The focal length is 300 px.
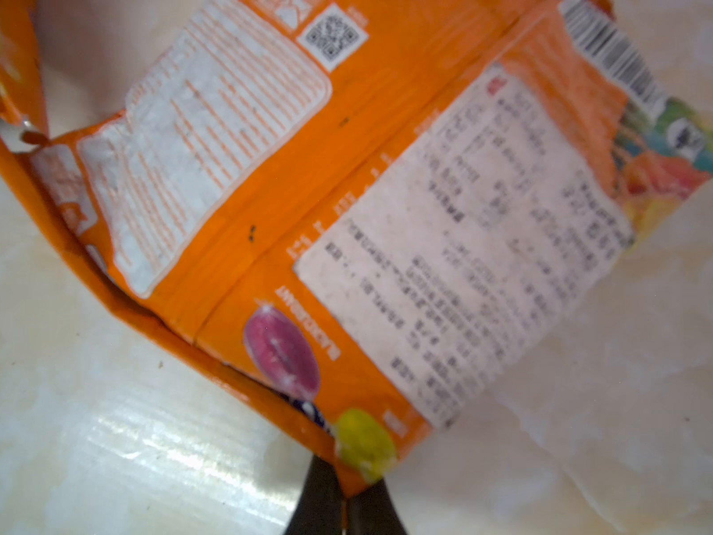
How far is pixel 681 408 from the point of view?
0.103 m

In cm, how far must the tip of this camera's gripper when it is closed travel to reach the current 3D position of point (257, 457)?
2.9

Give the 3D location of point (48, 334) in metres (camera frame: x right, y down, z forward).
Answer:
(-0.099, 0.020, 0.092)

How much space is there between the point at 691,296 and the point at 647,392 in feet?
0.105

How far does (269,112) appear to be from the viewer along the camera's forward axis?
66 millimetres

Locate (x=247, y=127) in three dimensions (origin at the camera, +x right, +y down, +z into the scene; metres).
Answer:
(-0.025, -0.030, 0.066)

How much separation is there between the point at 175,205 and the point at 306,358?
45 mm

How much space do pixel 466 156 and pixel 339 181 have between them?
27mm

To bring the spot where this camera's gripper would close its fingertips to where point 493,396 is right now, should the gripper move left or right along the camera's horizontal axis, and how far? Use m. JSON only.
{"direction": "right", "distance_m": 0.050}

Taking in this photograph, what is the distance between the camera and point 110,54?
87 millimetres

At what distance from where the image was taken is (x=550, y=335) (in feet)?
0.330

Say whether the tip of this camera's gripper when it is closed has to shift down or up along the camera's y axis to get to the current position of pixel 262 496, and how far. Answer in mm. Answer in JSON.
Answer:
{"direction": "down", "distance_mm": 23}

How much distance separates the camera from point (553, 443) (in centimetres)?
10.2

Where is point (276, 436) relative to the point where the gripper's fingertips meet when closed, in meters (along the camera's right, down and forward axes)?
(-0.020, 0.005, 0.001)

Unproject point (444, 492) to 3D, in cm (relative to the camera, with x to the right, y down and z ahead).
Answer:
(2.8, 6.7, 10.1)

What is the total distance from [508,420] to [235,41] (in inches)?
5.09

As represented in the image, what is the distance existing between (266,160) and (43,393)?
105 millimetres

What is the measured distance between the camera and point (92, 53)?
0.087 metres

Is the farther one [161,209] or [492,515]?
[492,515]

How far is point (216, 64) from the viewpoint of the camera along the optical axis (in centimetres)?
7.1

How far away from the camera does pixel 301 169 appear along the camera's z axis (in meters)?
0.064

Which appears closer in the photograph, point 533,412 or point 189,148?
point 189,148

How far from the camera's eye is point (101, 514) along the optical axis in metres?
0.096

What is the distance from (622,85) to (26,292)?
6.93 inches

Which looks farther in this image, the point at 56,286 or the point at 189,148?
the point at 56,286
